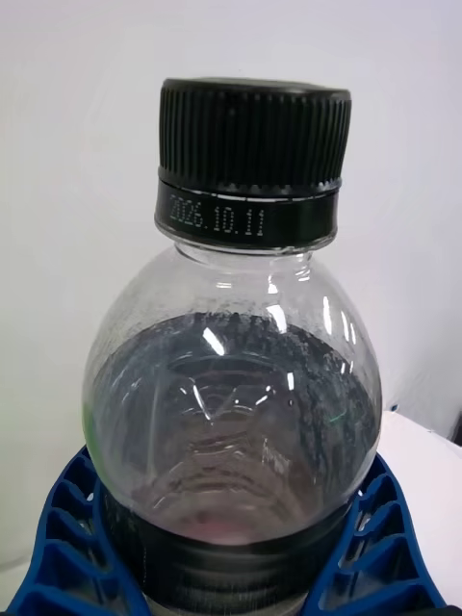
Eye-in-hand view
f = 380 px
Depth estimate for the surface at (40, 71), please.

30.3cm, roughly.

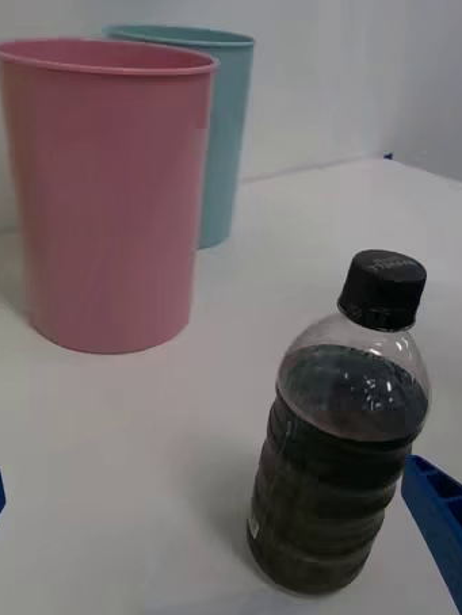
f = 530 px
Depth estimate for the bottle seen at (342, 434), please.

22.1cm, roughly.

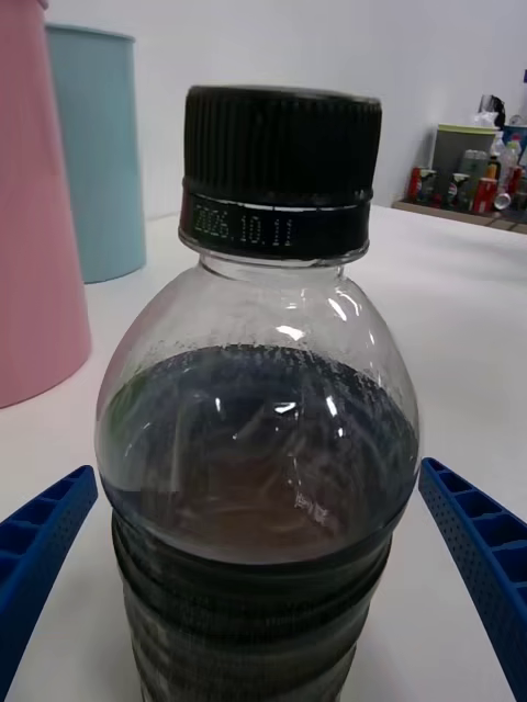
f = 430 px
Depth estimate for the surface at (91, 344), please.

35.5cm, roughly.

